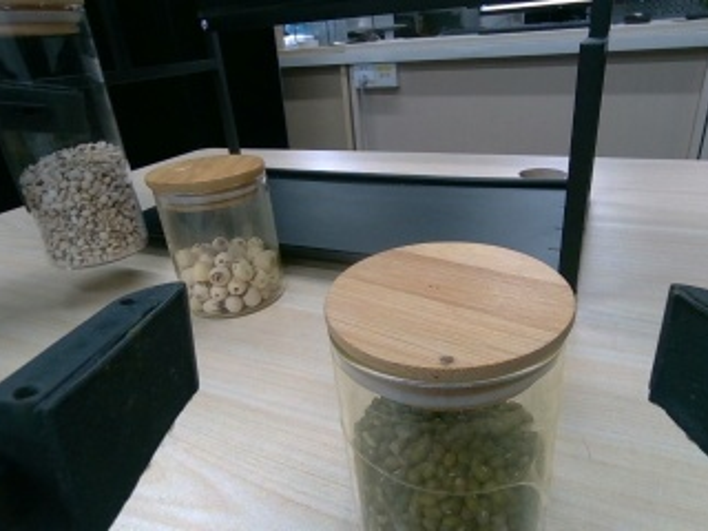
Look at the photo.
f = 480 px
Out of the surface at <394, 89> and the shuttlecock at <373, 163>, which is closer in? I can't see the shuttlecock here.
